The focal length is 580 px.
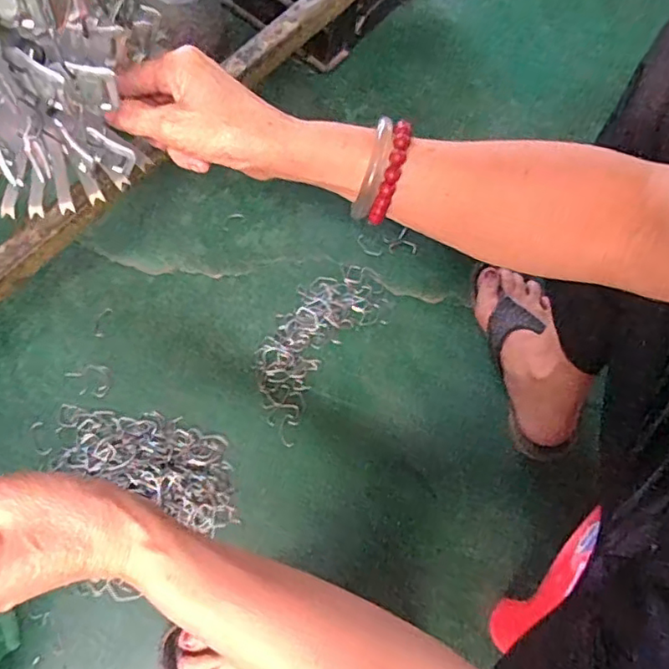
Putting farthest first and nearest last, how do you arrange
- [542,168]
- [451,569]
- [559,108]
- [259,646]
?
[559,108] > [451,569] > [542,168] > [259,646]

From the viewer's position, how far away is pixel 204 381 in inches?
26.50

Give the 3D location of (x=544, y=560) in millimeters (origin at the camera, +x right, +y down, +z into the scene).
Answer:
(205, 220, 597)

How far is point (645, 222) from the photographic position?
1.007 feet

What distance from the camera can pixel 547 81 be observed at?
86.3 centimetres

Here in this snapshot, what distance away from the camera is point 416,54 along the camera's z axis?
849mm

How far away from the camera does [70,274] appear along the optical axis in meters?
0.70

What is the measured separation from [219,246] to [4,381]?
0.30 m

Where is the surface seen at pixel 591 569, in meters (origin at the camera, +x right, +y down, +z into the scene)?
(0.191, 0.174, 0.457)

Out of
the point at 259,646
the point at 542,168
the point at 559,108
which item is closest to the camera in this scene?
the point at 259,646

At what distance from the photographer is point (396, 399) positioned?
2.254ft

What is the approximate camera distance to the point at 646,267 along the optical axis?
0.32 m

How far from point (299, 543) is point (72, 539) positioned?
0.39 meters

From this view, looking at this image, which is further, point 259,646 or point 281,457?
point 281,457

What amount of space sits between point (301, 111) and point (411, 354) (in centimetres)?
39.3

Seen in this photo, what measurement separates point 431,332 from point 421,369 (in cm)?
4.7

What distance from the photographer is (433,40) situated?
857mm

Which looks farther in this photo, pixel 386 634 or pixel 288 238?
pixel 288 238

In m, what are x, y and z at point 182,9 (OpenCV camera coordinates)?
(-0.223, -0.476, 0.809)

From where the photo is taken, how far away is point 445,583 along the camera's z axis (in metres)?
0.63

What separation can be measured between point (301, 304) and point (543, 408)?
29.4 cm

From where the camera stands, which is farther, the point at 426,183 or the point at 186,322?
the point at 186,322

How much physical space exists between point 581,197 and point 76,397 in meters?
0.57
